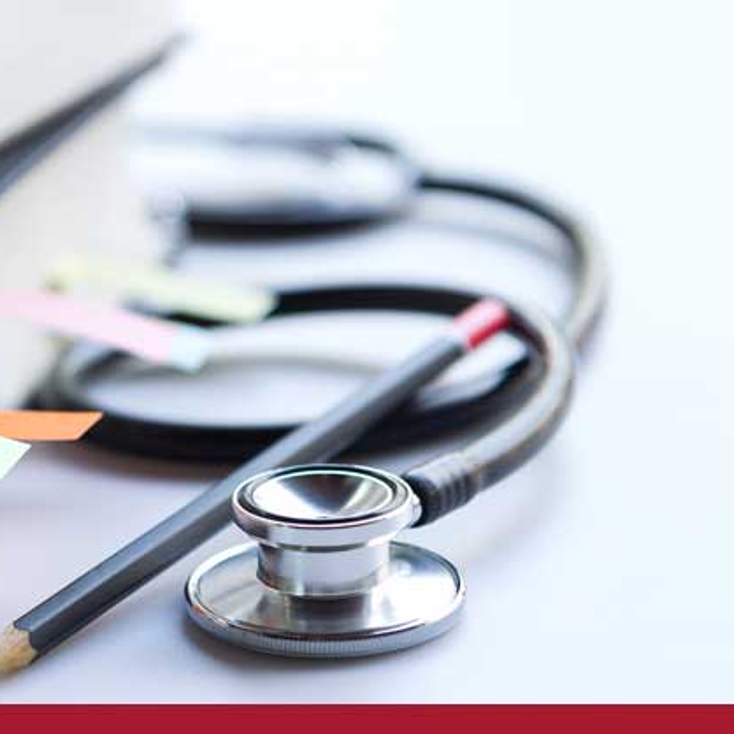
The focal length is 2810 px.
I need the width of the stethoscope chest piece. about 1.8 inches
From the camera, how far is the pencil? about 20.5 inches
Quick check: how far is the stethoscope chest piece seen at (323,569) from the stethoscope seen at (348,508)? about 0.5 inches
